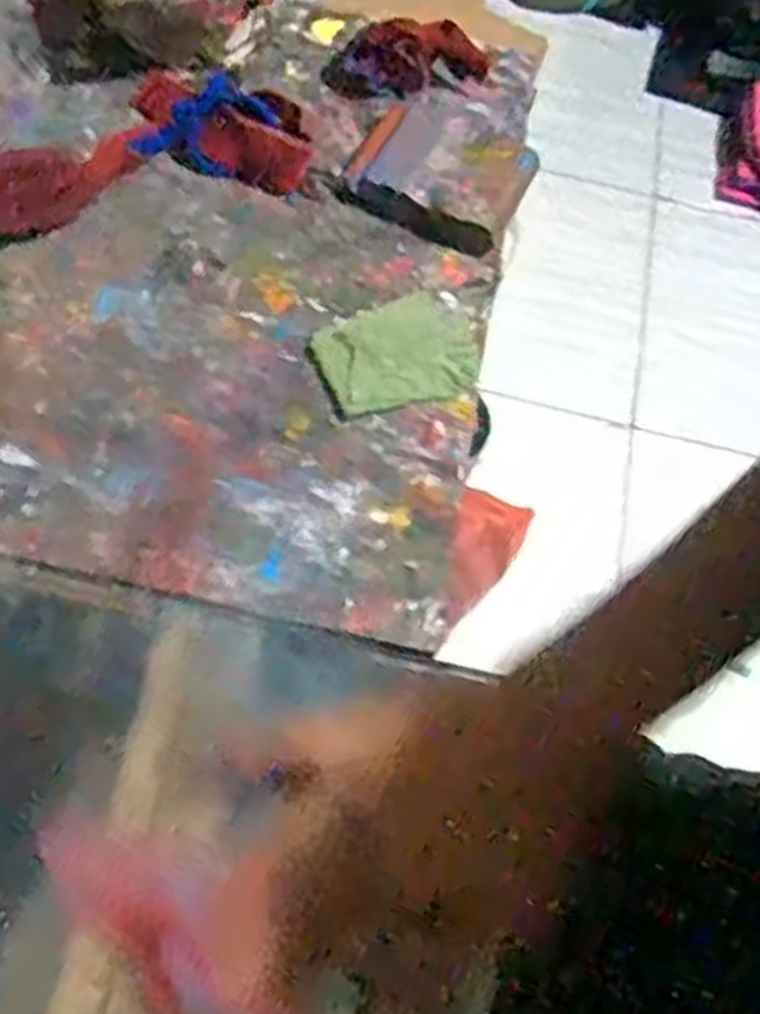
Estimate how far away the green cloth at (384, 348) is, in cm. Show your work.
Edges: (322, 383), (477, 332)
Real size: about 8.8 cm
Size in pixels = sqrt((477 - 322)^2 + (383 - 332)^2) = 163 px
Focal length: about 1060 px
Depth = focal length * real size / size in pixels = 1060 * 8.8 / 163 = 57.2 cm
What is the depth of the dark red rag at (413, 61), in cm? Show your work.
Edges: (326, 63), (490, 62)
Real size: about 10.3 cm
Size in pixels = sqrt((490 - 326)^2 + (63 - 62)^2) = 164 px
Depth = focal length * real size / size in pixels = 1060 * 10.3 / 164 = 66.6 cm
